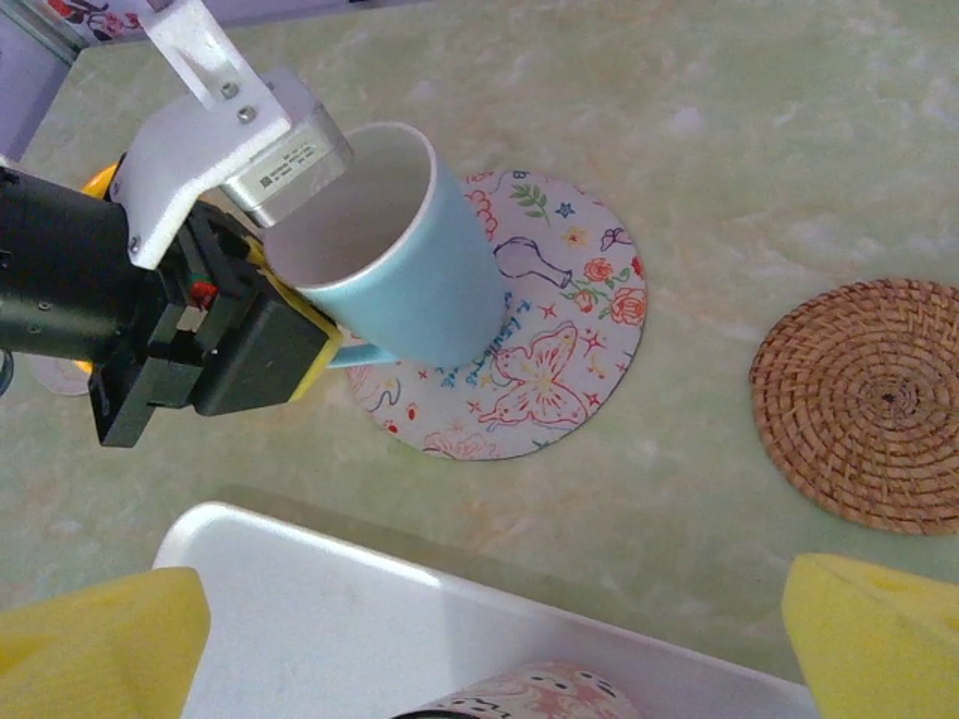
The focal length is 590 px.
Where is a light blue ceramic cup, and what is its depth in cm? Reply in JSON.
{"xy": [397, 255], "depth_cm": 21.6}
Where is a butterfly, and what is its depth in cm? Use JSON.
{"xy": [555, 345], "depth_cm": 30.0}
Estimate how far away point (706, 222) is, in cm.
29.5
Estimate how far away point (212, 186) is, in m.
0.18
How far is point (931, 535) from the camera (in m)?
0.22
